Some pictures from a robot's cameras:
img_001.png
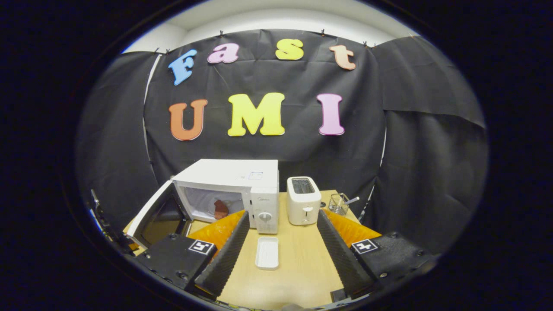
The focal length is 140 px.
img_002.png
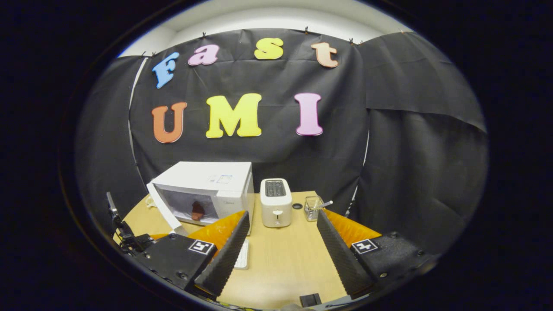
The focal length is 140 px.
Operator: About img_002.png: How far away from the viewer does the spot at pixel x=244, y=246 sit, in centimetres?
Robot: 41.0 cm from the camera.
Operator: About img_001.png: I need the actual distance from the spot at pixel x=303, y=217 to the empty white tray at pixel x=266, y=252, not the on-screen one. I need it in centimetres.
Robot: It's about 22.7 cm.
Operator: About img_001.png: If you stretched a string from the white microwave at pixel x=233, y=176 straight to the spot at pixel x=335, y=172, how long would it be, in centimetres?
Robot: That's roughly 70.8 cm.
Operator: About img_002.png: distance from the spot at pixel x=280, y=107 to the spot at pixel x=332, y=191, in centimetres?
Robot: I get 78.7 cm.
